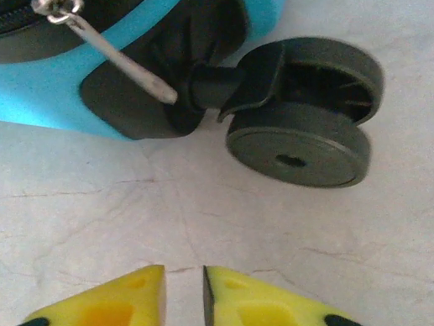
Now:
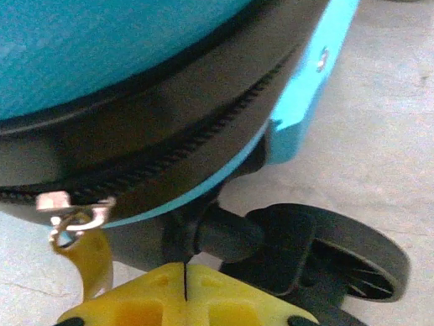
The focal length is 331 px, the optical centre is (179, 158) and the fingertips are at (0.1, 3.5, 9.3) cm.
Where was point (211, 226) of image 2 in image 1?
[202, 82]
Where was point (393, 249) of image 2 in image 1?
[361, 56]
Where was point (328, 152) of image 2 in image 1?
[314, 14]
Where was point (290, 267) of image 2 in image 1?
[266, 84]
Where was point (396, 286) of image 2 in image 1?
[372, 91]
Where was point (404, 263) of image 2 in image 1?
[375, 68]
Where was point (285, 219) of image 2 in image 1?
[262, 53]
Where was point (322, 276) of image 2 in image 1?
[305, 98]
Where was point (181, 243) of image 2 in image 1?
[180, 103]
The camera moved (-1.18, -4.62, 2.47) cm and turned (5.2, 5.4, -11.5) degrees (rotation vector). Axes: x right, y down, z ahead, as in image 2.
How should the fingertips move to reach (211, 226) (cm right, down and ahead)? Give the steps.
Same point in image 1: (202, 82)
Lens distortion: small
Corrected for the turn = (202, 82) rotated by (-5.2, -5.4, 11.5) degrees = (182, 116)
Disparity in y = 116 - 226 = -110 px
Pixels from centre = 116 - 158 = -42 px
Depth = (focal length * move down - pixels from centre * move ahead) / disparity = (331 * (-4.62) - (-42) * 2.47) / (-110) = (-1529.22 - (-103.74)) / (-110) = -1425.48 / (-110) = 13.0 cm
Right of the camera = (x - centre x) * depth / focal length = (211 - 179) * 13.0 / 331 = 1.3 cm
Down from the camera = (y - centre y) * depth / focal length = (226 - 158) * 13.0 / 331 = 2.7 cm
From the fingertips = (right, down, depth) - fingertips = (1.3, 2.7, 13.0) - (0.1, 3.5, 9.3) = (1.2, -0.8, 3.7) cm
If I closed now, would that point be between the fingertips? no
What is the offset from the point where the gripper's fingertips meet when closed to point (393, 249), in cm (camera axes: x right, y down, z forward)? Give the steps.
Same point in image 1: (361, 56)
Lens distortion: small
Corrected for the turn = (361, 56) rotated by (-5.2, -5.4, 11.5) degrees = (332, 124)
Disparity in y = 124 - 249 = -125 px
Pixels from centre = 124 - 158 = -34 px
Depth = (focal length * move down - pixels from centre * move ahead) / disparity = (331 * (-4.62) - (-34) * 2.47) / (-125) = (-1529.22 - (-83.98)) / (-125) = -1445.24 / (-125) = 11.6 cm
Right of the camera = (x - centre x) * depth / focal length = (393 - 179) * 11.6 / 331 = 7.5 cm
Down from the camera = (y - centre y) * depth / focal length = (249 - 158) * 11.6 / 331 = 3.2 cm
From the fingertips = (right, down, depth) - fingertips = (7.5, 3.2, 11.6) - (0.1, 3.5, 9.3) = (7.4, -0.3, 2.3) cm
If I closed now, would that point be between the fingertips? no
